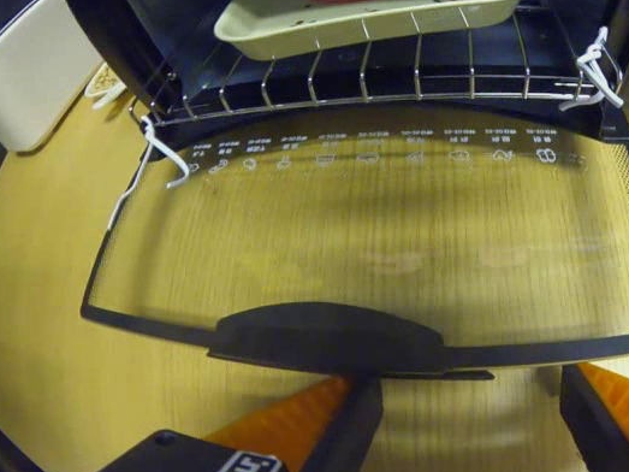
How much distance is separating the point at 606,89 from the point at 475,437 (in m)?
0.173

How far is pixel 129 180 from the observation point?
272 mm

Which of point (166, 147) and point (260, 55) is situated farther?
point (166, 147)

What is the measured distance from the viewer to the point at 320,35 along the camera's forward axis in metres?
0.143

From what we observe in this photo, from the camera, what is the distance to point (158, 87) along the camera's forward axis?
0.197m

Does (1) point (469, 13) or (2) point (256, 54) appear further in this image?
(2) point (256, 54)

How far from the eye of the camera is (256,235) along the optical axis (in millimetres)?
202

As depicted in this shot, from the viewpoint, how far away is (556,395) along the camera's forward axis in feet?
0.439

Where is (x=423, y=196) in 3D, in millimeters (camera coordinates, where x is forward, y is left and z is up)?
(178, -51, 21)

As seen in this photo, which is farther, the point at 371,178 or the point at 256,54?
the point at 371,178

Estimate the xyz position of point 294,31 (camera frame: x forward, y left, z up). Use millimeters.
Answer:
(141, 16, 92)

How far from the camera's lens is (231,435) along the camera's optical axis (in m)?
0.106

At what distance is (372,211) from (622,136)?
0.124 metres

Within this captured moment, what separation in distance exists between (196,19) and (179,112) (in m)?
0.077

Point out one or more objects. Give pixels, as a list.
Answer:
- cream-coloured box (27, 74)
- wire rack (369, 74)

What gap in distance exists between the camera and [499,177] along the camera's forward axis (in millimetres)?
167

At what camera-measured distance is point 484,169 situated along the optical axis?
17.1 cm

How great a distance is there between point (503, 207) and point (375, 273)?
6.7 cm
